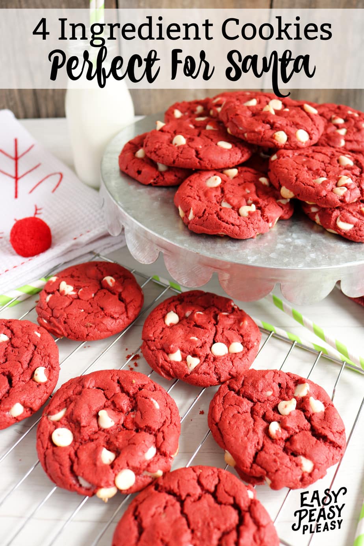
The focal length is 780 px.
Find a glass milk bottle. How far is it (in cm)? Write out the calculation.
Location: (96, 124)
Opposite edges: (82, 181), (108, 80)
Span in the image = sqrt((108 - 82)^2 + (181 - 80)^2) = 104 px
Physical span ≈ 8.0 cm
Depth = focal length * physical span / span in the image = 780 * 8.0 / 104 = 60.0 cm
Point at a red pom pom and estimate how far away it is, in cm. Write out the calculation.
Location: (30, 236)
Opposite edges: (10, 240), (51, 233)
Span in the image = sqrt((51 - 10)^2 + (240 - 233)^2) = 42 px
Physical span ≈ 3.0 cm
Depth = focal length * physical span / span in the image = 780 * 3.0 / 42 = 55.7 cm
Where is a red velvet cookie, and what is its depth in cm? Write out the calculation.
Location: (108, 433)
Opposite edges: (38, 454), (177, 413)
Span in the image = sqrt((177 - 38)^2 + (454 - 413)^2) = 145 px
Physical span ≈ 8.3 cm
Depth = focal length * physical span / span in the image = 780 * 8.3 / 145 = 44.6 cm
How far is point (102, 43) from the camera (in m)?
0.57
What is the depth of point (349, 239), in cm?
48.6
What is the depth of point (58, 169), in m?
0.64
